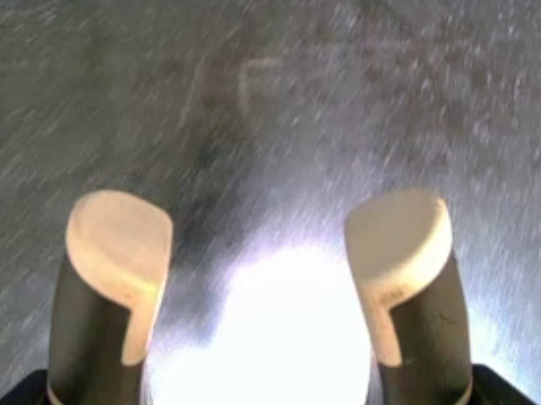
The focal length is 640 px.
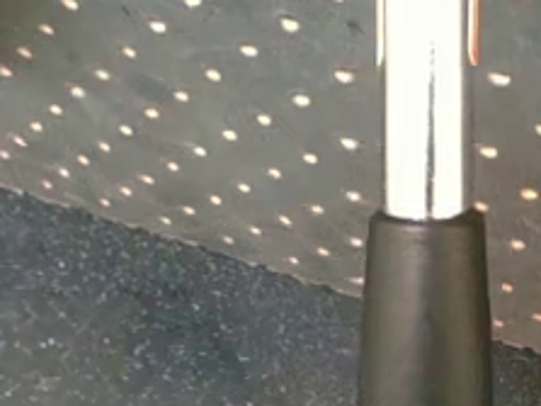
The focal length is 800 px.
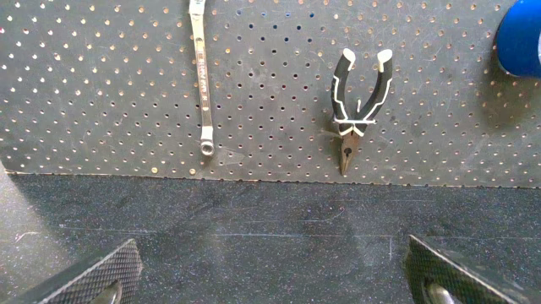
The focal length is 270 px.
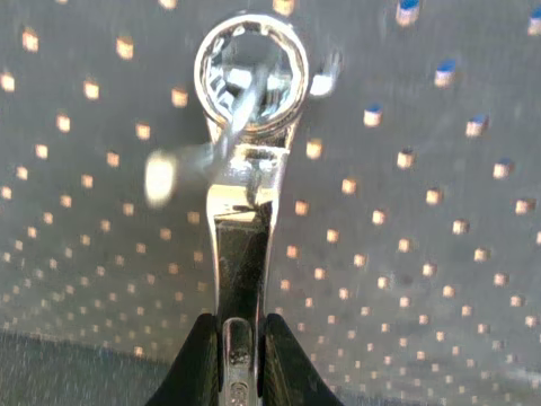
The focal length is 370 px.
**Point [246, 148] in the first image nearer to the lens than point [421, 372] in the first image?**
no

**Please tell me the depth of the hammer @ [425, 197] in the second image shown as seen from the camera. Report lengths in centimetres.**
8 cm

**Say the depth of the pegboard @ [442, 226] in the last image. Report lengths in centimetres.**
13 cm

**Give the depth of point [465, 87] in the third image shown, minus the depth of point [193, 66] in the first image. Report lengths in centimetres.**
5 cm

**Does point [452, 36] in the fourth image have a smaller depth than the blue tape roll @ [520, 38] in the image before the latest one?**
yes

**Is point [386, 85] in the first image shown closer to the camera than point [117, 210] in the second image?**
yes

